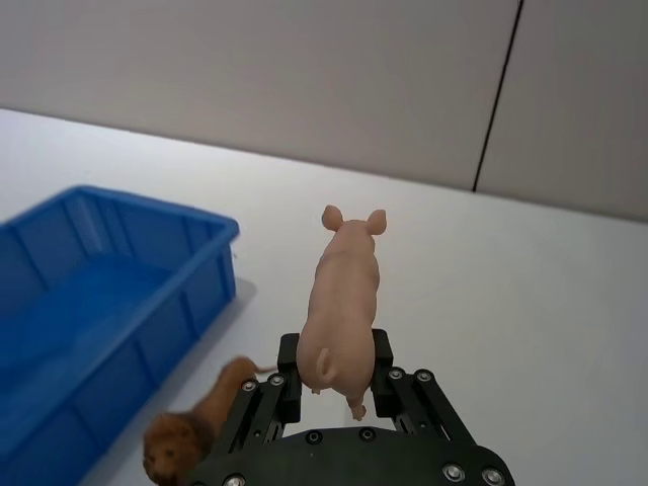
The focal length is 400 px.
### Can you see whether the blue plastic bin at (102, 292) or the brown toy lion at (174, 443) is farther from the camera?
the blue plastic bin

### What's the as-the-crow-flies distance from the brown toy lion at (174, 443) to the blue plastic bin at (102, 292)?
0.219 m

